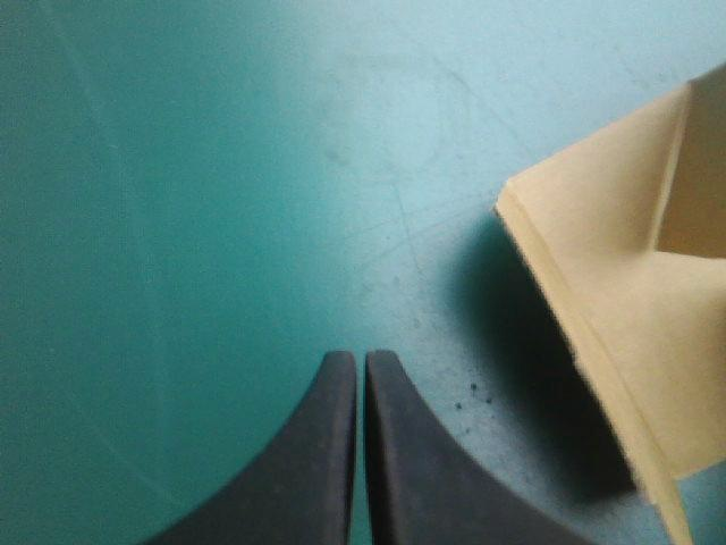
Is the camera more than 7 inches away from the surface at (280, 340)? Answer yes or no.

Yes.

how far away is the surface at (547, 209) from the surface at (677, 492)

6 inches.

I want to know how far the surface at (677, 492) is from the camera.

11 inches.

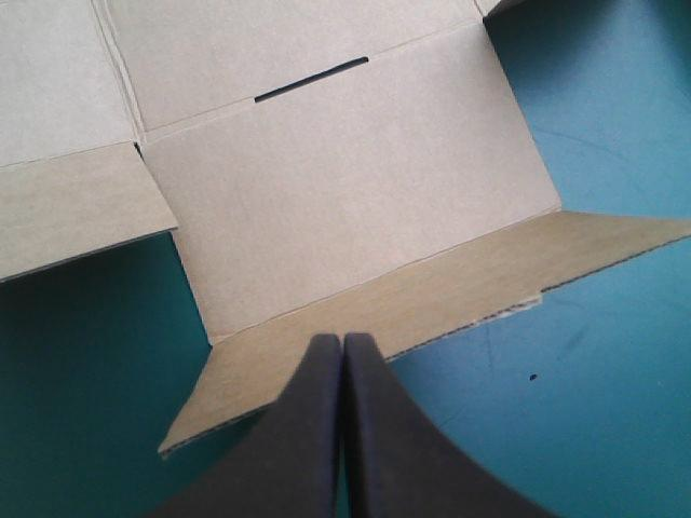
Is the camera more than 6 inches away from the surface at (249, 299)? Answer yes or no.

Yes.

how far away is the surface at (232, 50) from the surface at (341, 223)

4 inches.

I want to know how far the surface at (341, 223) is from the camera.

10 inches.

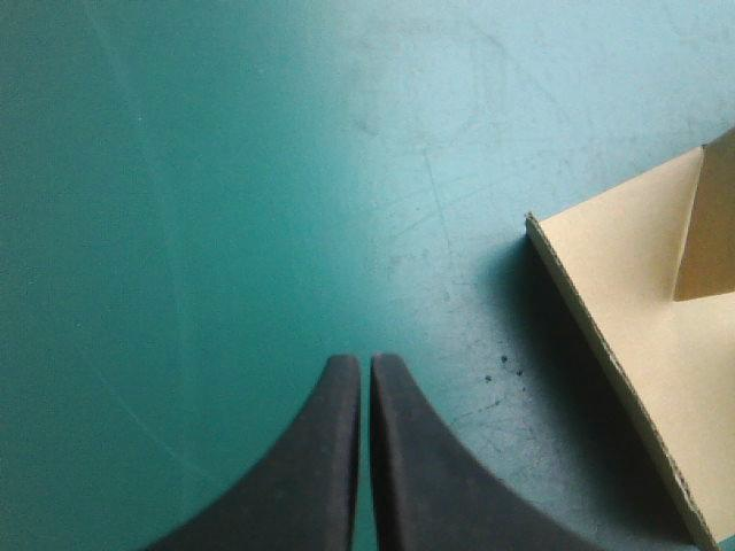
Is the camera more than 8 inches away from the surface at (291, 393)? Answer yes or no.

Yes.

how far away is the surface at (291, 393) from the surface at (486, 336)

4 inches.

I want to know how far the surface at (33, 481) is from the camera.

12 inches.

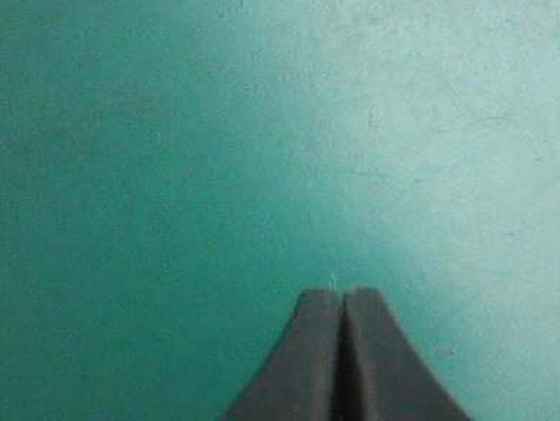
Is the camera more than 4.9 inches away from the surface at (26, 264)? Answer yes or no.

Yes.

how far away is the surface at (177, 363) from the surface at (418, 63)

6 inches.

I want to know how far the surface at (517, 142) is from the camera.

11 inches.

